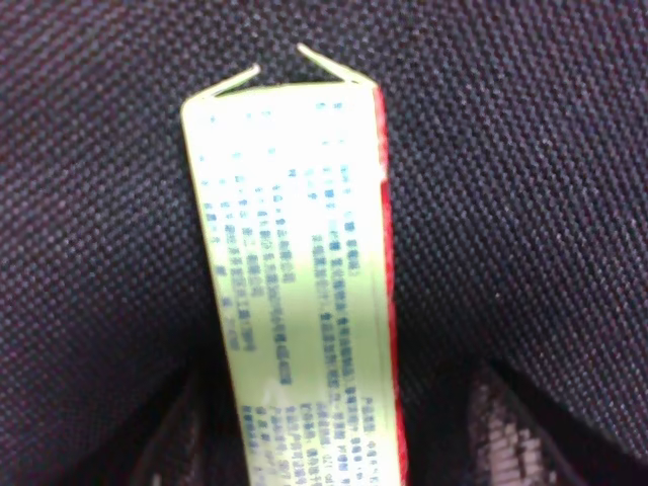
Q1. What is the depth value of the surface at (107, 104)? Round it. Spell it out.
A1. Ten centimetres.

Q2. What is the depth value of the surface at (298, 418)? Round it. Spell it out.
A2. Eleven centimetres.

Q3. What is the depth value of the box at (295, 263)? Round it. Spell it out.
A3. Ten centimetres.

Q4. What is the depth value of the surface at (495, 78)? Round it. Spell it out.
A4. Eleven centimetres.

Q5. What is the depth value of the surface at (570, 272)? Round it. Spell it out.
A5. Twelve centimetres.

Q6. What is the depth value of the surface at (524, 367)? Round it. Spell it out.
A6. Thirteen centimetres.

